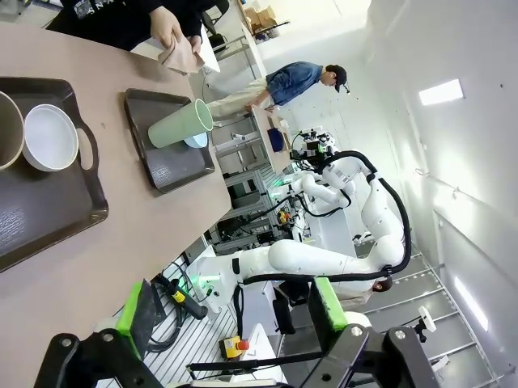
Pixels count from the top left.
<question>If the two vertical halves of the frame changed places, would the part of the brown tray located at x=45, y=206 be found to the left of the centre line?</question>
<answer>no</answer>
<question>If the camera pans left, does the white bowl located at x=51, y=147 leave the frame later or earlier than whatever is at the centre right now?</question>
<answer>later</answer>
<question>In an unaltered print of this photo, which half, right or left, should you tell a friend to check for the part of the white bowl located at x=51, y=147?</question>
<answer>left</answer>
